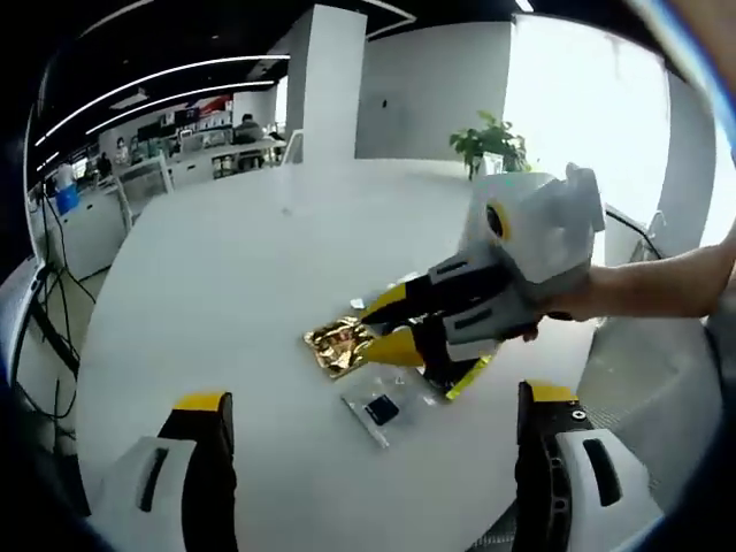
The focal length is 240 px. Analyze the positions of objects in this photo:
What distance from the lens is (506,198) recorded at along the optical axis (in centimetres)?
11.7

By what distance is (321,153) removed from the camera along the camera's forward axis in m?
2.586

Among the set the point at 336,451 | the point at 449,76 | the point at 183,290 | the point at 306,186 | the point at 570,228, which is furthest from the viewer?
the point at 449,76

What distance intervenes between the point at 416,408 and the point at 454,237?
14.52 inches

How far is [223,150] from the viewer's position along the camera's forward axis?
1903 mm

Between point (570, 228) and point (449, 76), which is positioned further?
point (449, 76)

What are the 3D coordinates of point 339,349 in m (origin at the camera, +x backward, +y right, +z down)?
(-0.235, -0.034, 0.073)

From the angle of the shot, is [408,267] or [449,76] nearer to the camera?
[408,267]

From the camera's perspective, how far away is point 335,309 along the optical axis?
0.921 feet

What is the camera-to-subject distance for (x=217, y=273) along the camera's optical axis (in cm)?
31.2

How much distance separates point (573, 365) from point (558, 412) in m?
0.251

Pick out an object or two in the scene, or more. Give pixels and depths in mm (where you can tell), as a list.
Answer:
- yellow-green strip [466, 380]: 213 mm
- white round table [230, 265]: 332 mm
- potted plant [489, 144]: 847 mm
- clear sachet [380, 412]
- crinkled gold foil sachet [336, 345]: 239 mm

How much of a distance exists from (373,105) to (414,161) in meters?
2.445

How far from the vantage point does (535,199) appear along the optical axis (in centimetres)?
10.3

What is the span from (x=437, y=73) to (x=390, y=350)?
3.215 metres

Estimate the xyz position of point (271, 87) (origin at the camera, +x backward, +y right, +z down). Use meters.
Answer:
(-3.898, -2.277, -4.203)

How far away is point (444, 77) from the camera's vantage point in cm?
205.9

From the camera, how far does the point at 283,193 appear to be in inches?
24.30
